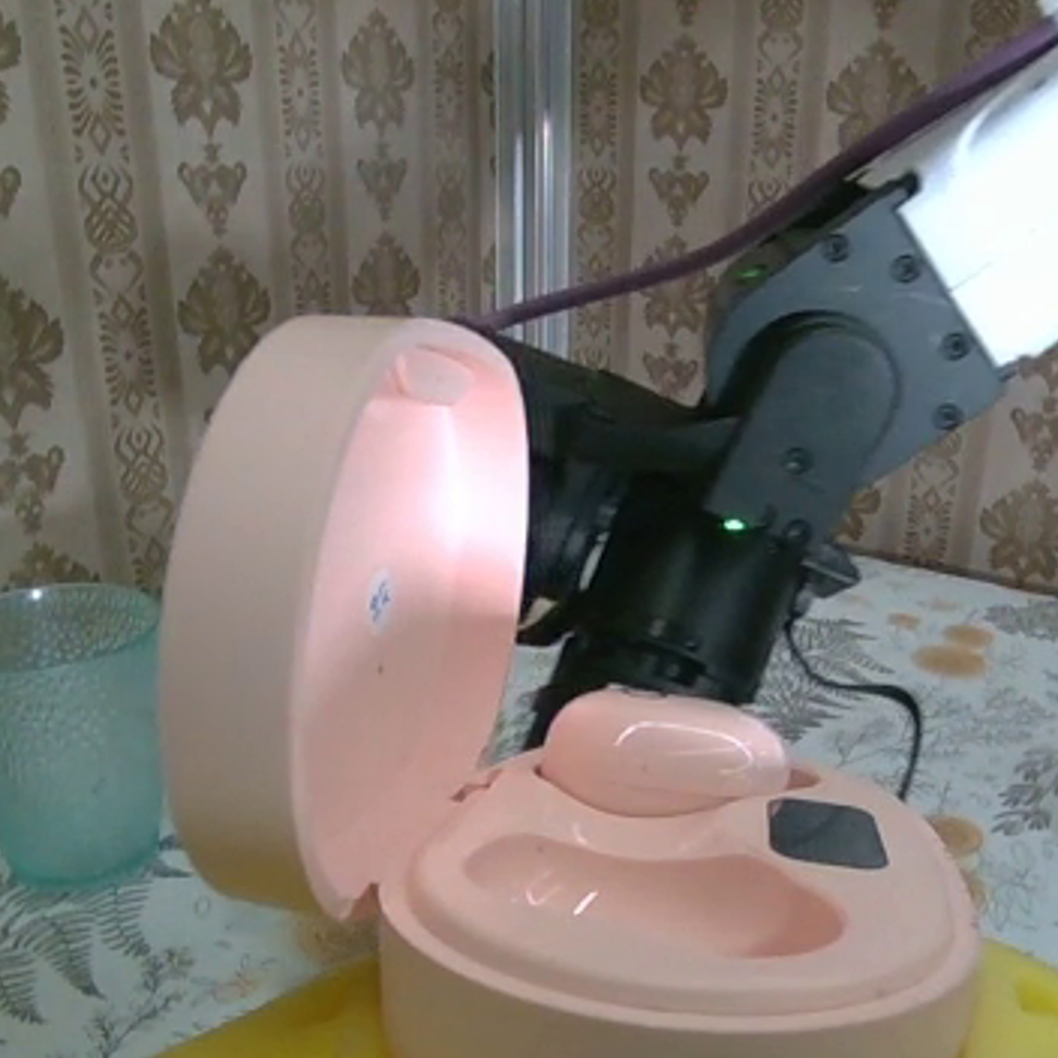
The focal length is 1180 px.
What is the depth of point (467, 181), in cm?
84.4
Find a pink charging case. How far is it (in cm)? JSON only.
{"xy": [674, 1023], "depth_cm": 6.5}
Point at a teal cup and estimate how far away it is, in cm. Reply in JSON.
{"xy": [46, 671], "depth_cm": 38.2}
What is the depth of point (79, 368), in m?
0.60
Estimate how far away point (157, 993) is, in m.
0.39
